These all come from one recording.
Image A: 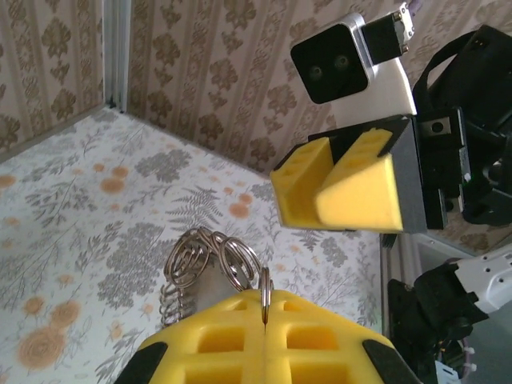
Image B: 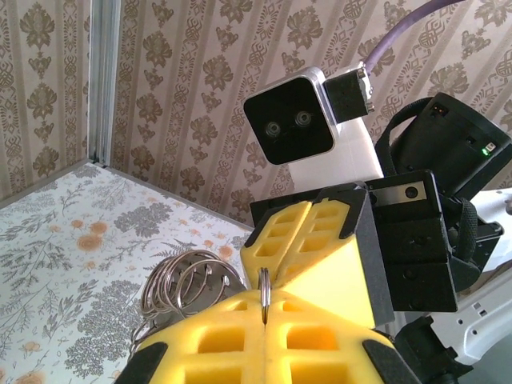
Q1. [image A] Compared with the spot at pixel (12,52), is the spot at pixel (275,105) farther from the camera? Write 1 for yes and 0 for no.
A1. 1

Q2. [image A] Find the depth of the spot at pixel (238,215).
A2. 61.1cm

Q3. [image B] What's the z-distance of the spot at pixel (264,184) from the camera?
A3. 74.9cm

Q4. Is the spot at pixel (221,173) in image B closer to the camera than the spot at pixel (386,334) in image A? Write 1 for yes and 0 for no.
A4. 0

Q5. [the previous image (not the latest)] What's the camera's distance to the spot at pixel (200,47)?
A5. 67.0cm

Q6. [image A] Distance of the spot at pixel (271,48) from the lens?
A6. 63.0cm

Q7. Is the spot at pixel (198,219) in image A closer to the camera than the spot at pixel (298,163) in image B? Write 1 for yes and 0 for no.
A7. 0

